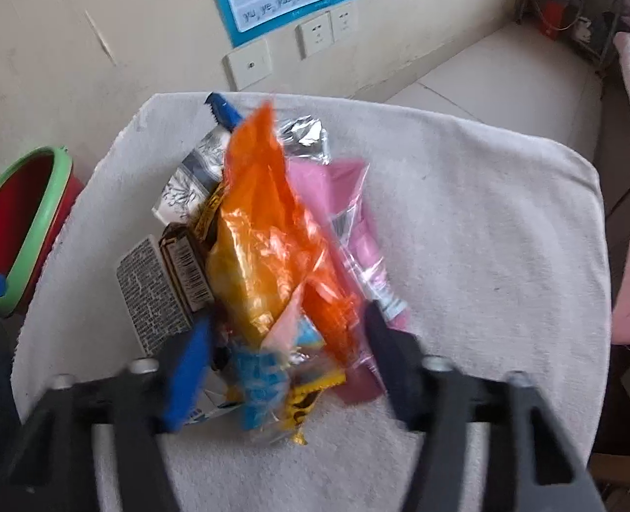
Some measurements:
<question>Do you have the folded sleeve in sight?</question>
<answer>no</answer>
<question>Depth reading at the bin at pixel (47,216), in millimetres?</question>
<answer>Its depth is about 214 mm.</answer>
<question>Is a blue wrapper in the frame?</question>
<answer>yes</answer>
<question>how far is the spot at (428,340) from the spot at (126,158) in real life
[millimetres]</question>
<answer>About 332 mm.</answer>
